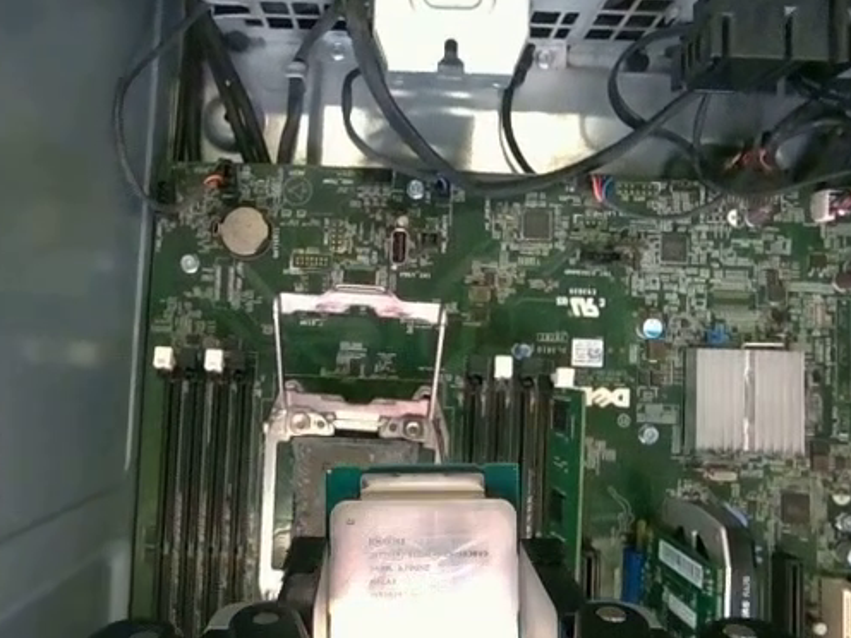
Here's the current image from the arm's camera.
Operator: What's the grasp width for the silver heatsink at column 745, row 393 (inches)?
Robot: approximately 1.8 inches
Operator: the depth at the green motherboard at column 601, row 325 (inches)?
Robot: approximately 11.2 inches
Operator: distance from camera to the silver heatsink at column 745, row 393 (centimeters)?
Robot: approximately 27.0 centimeters
